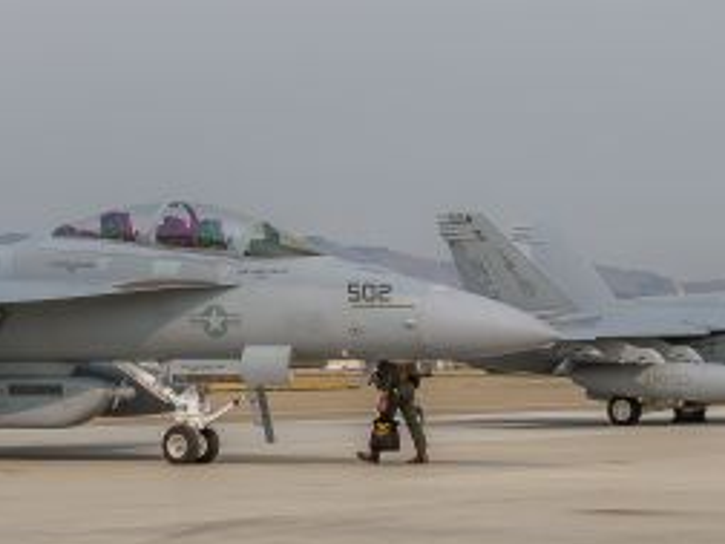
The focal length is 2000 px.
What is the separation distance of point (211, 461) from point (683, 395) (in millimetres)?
13413

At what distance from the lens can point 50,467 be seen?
19.6 m

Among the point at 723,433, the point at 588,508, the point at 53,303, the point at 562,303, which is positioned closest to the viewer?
the point at 588,508

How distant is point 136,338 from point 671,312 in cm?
1574

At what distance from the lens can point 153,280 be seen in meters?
19.9

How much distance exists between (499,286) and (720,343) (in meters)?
3.94

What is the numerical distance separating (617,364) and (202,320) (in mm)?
13597

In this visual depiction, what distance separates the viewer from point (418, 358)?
19392 millimetres

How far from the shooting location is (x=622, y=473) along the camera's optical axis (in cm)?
1861

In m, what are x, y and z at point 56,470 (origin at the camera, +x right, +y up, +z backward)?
(-2.94, -1.90, -19.09)

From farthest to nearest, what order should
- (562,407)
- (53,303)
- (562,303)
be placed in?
(562,407), (562,303), (53,303)

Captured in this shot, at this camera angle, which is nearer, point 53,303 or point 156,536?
point 156,536

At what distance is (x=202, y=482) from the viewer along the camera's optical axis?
1699cm

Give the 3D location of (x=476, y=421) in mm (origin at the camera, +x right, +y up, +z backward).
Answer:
(1940, -2560, -34364)

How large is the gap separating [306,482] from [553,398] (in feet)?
122

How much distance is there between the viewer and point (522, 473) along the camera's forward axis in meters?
18.4

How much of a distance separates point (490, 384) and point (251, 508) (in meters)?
63.5

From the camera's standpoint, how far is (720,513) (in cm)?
1363

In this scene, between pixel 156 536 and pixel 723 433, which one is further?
pixel 723 433

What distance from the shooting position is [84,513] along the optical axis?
13.5 m

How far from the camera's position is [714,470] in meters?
19.1

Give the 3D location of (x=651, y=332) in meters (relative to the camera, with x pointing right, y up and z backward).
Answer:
(4.61, -0.97, -32.26)

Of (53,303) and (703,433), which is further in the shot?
(703,433)
